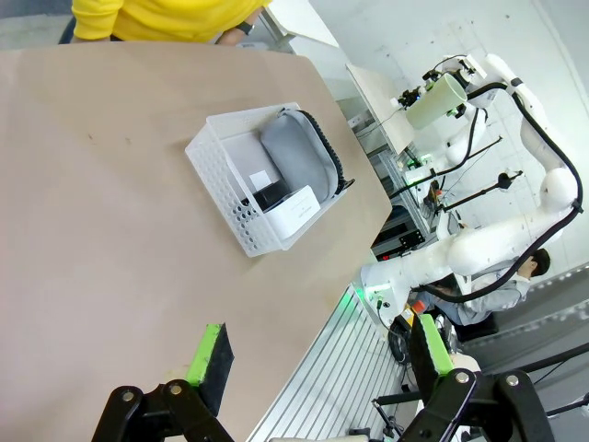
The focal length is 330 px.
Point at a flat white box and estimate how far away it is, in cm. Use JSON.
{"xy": [296, 208], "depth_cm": 51.6}
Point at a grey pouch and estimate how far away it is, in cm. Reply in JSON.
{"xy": [296, 159], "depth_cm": 61.7}
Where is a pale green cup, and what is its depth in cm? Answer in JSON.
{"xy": [434, 100], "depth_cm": 75.9}
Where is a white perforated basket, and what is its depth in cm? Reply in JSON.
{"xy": [225, 176], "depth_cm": 45.1}
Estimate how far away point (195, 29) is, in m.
0.568
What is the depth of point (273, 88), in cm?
75.6
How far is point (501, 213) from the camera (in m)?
2.380
